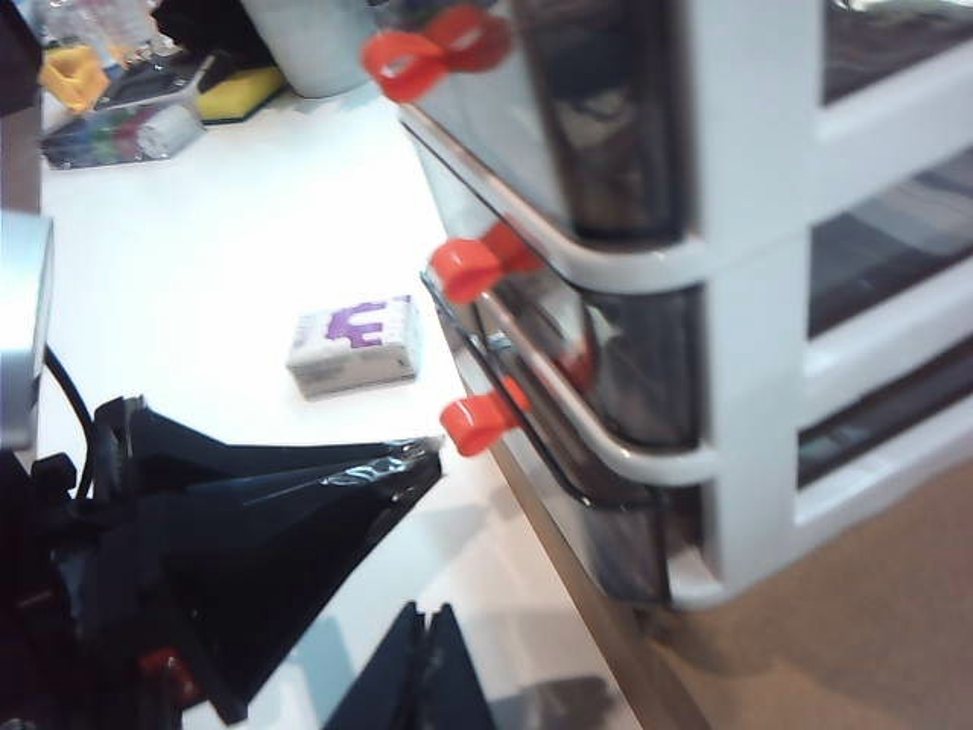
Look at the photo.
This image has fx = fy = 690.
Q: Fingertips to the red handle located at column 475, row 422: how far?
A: Approx. 0.109 metres.
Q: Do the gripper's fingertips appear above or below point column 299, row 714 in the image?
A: Above.
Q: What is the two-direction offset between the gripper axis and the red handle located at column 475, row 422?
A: Right 0.001 metres, down 0.039 metres.
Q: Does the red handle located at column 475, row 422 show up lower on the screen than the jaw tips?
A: No.
